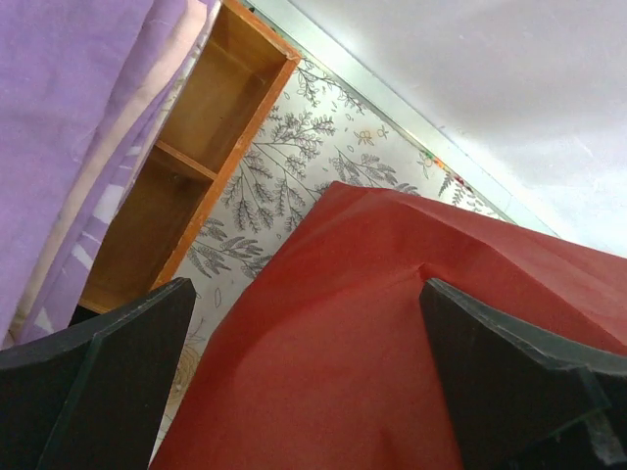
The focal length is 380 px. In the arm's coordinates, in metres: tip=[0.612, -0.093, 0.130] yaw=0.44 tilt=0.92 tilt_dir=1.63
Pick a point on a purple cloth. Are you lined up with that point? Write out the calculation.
Purple cloth: at (66, 48)
Where the gripper would land, going straight down: (231, 261)
Error right in the picture ~ -0.084 m
Error up in the picture ~ 0.095 m
Picture right, in the arm's axes = (cos(yaw), sin(yaw)) = (cos(0.44), sin(0.44)) = (0.905, 0.426)
Picture up, in the arm's axes = (-sin(yaw), cos(yaw)) = (-0.426, 0.905)
Move = error right * picture right + error up * picture up = -0.084 * (0.905, 0.426) + 0.095 * (-0.426, 0.905) = (-0.116, 0.050) m
Goal = tip + move = (0.612, -0.093) + (-0.116, 0.050) = (0.496, -0.043) m
Length of the move = sqrt((-0.116)**2 + 0.050**2) = 0.126 m
Lined up (within 0.02 m)? 0.126 >= 0.02, so no
